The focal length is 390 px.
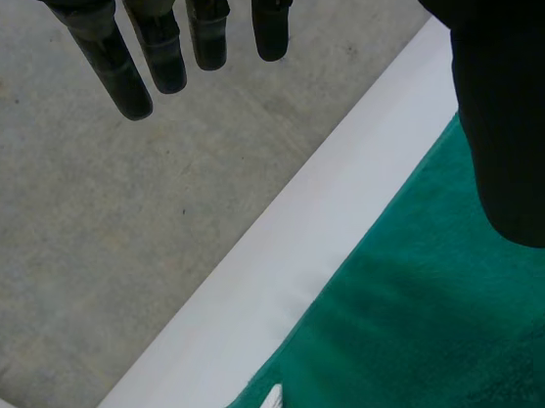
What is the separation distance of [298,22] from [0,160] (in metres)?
0.513

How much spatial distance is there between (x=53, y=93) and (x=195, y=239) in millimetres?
295

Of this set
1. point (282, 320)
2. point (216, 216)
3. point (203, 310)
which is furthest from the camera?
point (216, 216)

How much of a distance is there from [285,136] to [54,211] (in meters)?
0.377

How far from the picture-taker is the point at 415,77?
557 millimetres

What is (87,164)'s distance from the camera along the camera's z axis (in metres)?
0.571

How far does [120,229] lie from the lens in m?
0.590

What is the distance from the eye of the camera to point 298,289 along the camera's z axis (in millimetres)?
368

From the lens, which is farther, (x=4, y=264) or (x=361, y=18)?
(x=361, y=18)

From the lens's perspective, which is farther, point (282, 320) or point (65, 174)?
point (65, 174)

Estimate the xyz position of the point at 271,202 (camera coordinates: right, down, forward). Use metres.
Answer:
(-0.001, -0.004, 0.660)

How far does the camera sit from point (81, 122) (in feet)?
1.859

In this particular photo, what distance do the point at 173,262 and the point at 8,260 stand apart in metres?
0.225

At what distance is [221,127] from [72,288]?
33.2 cm

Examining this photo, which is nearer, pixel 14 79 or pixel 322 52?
pixel 14 79

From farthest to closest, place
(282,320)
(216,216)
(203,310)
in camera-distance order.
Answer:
1. (216,216)
2. (203,310)
3. (282,320)

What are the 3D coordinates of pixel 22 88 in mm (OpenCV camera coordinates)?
(-348, -162, 541)

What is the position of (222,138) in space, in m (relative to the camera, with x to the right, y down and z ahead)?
(-0.082, -0.108, 0.633)

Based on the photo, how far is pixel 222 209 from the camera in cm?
63.9

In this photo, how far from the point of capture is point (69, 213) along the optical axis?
0.566 m

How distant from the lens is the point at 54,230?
1.840 ft

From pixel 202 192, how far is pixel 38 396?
0.380 m

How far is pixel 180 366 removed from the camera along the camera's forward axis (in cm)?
44.7
